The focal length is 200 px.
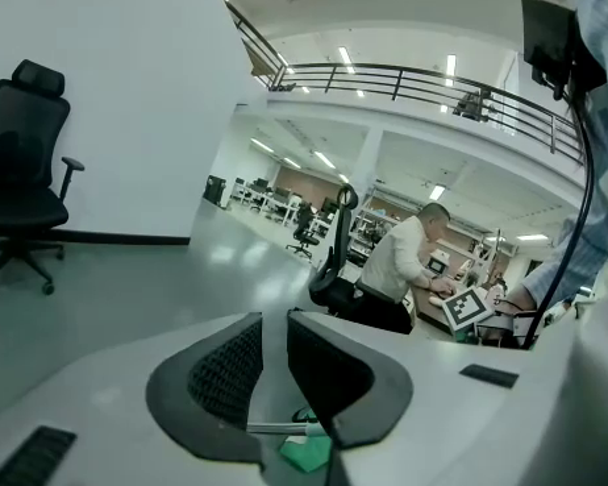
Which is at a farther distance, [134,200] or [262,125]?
[262,125]

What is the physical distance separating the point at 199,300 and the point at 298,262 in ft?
7.115

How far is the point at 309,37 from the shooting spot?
3991mm

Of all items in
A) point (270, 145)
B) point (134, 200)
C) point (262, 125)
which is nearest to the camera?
point (134, 200)

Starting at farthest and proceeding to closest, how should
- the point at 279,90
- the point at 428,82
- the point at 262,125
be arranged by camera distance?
the point at 262,125
the point at 279,90
the point at 428,82

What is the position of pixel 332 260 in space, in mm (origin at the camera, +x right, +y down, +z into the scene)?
(208, 126, 1474)

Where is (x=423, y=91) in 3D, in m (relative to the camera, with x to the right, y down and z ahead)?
(2.188, -2.519, 2.682)

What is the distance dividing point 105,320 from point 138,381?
4.124 ft

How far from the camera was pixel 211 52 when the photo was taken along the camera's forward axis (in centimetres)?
111.8

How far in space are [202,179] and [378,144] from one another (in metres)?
2.559

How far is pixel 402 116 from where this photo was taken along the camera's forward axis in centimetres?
261.7

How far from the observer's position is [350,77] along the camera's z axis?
306.5 centimetres

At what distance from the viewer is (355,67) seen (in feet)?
10.285

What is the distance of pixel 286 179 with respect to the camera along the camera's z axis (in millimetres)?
6360

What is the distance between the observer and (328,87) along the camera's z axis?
10.159ft

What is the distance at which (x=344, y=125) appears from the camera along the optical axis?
315.5cm

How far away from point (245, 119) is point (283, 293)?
175.65 inches

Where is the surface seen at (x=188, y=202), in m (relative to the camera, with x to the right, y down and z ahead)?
(-1.165, -0.400, 1.770)

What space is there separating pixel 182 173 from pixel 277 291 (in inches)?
60.77

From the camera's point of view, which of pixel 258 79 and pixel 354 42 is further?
pixel 354 42

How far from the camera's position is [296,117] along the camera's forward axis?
3427mm

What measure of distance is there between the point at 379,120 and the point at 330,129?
3.612 ft

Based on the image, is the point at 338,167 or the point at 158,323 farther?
the point at 338,167
